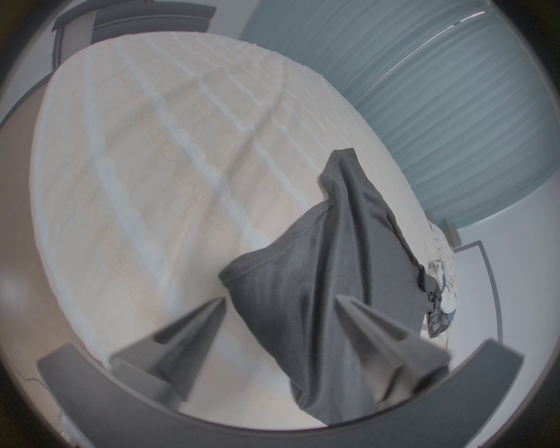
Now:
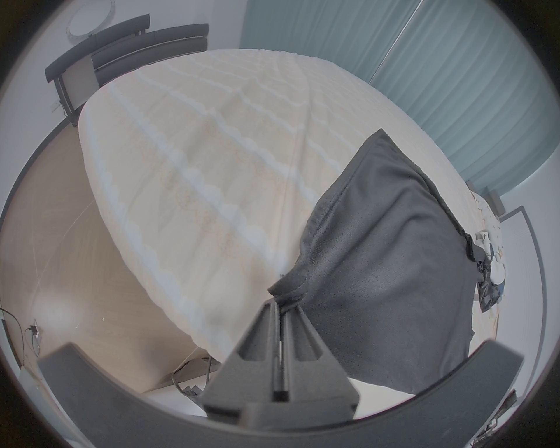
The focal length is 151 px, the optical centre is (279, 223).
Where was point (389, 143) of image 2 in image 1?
[354, 163]
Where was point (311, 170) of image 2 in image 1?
[247, 179]
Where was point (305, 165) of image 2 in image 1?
[241, 172]
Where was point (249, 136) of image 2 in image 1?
[184, 128]
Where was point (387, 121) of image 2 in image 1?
[358, 141]
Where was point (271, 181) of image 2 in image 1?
[189, 186]
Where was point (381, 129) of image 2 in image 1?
[351, 149]
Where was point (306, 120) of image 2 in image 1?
[262, 121]
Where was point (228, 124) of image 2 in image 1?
[168, 111]
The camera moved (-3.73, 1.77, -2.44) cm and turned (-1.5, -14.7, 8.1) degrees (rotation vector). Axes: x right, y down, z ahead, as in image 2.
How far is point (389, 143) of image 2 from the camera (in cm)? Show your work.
In image 1: (354, 163)
Lens distortion: too large to triangulate
Depth ≈ 25.2 cm
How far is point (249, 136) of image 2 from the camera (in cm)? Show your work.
In image 1: (184, 128)
Lens distortion: too large to triangulate
Depth ≈ 16.3 cm
